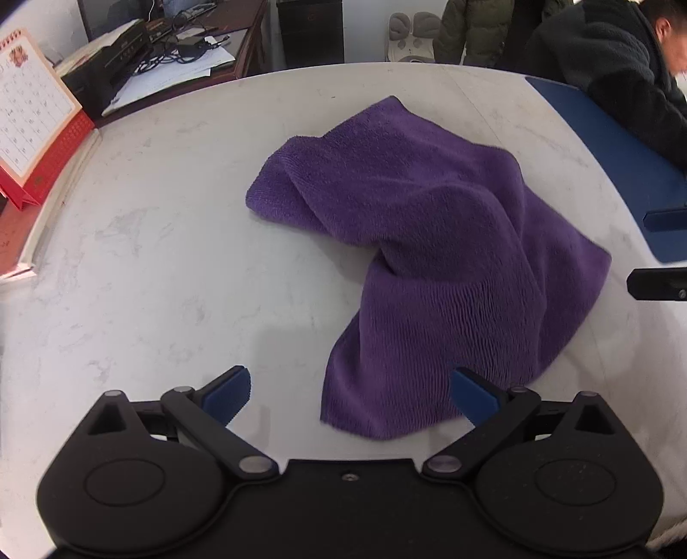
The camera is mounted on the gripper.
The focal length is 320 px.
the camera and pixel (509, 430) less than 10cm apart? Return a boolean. true
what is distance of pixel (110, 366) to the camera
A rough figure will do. around 21cm
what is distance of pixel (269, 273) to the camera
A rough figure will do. around 24cm
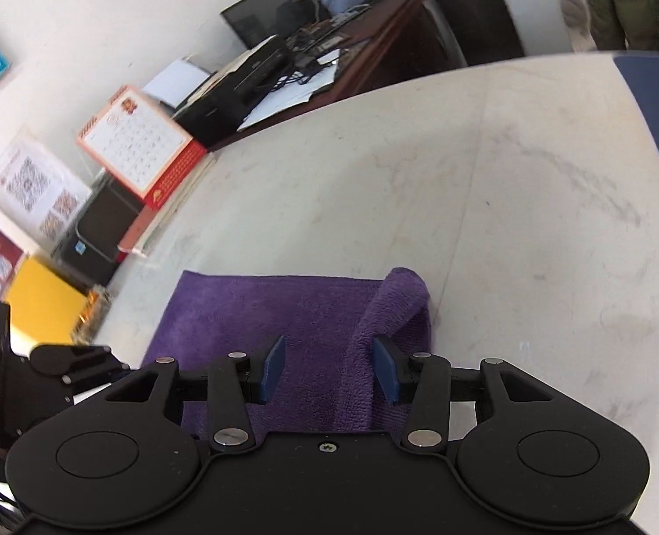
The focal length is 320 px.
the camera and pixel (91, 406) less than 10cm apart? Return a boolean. true
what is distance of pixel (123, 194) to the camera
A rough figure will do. around 67cm
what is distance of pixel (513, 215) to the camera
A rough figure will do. around 19cm
